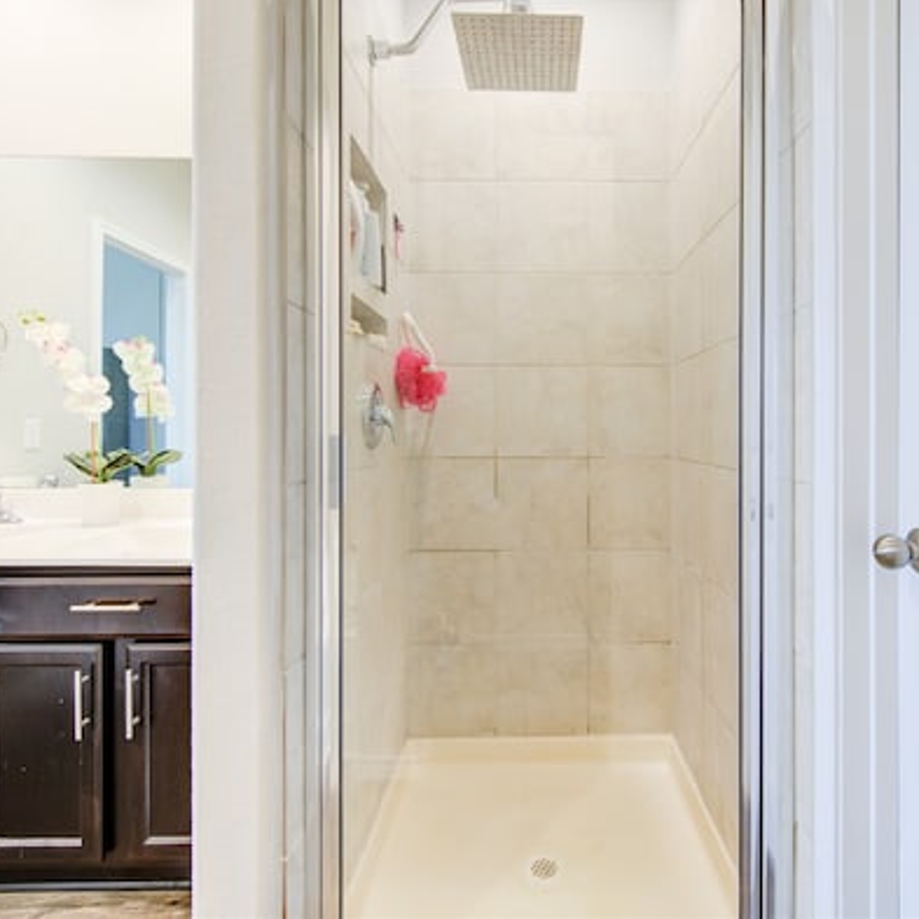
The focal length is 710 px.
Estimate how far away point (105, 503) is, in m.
2.17
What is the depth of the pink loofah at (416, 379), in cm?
224.6
